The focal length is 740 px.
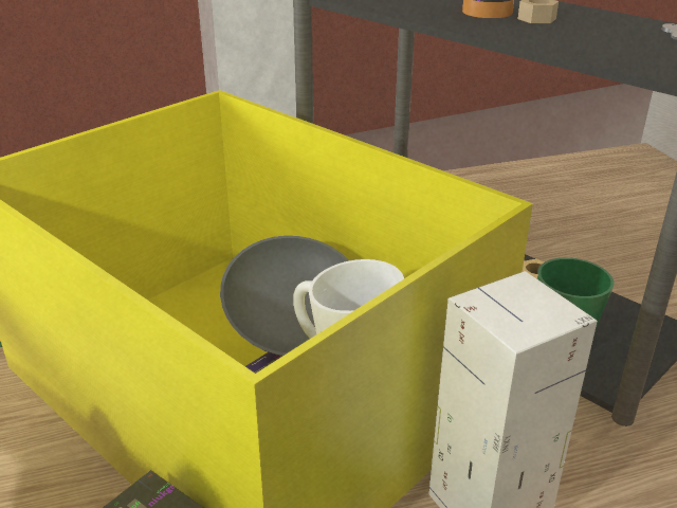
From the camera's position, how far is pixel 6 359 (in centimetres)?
75.4

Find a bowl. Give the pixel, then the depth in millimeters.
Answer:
(271,289), 719 millimeters

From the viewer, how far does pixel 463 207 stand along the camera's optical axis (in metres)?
0.644

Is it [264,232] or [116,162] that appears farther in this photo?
[264,232]

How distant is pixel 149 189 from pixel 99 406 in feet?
0.903

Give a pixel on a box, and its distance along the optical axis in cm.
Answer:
(508, 395), 48.4 cm

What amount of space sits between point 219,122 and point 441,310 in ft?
1.341

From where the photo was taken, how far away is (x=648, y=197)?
1.092m

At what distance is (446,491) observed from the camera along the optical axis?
0.592 m

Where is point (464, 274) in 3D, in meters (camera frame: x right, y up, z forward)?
(0.095, -0.016, 0.556)

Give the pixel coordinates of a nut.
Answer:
(537, 11)

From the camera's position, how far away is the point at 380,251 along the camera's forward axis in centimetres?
74.1

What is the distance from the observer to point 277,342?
68.1 centimetres

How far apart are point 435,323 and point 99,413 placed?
0.291 metres

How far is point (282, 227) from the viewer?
0.839 metres

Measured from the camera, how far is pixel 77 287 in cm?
54.2

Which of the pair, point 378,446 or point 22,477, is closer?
point 378,446

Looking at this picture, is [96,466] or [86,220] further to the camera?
[86,220]

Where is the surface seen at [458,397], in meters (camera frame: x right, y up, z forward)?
(0.088, -0.105, 0.539)

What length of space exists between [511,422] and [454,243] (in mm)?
209
